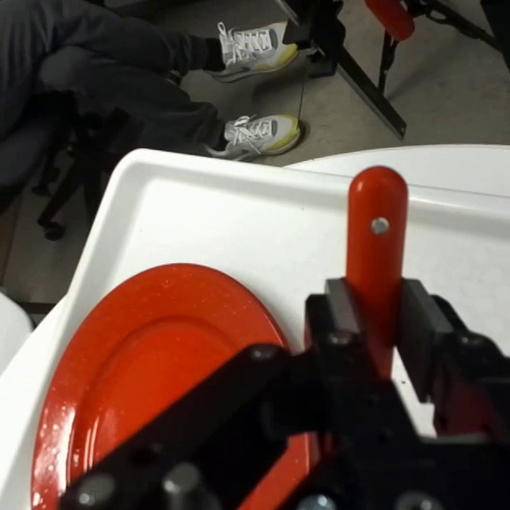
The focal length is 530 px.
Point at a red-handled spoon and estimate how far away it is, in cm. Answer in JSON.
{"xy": [377, 246], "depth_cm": 15.1}
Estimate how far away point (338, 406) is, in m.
0.098
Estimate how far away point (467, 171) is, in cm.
30.4
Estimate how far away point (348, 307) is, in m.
0.147
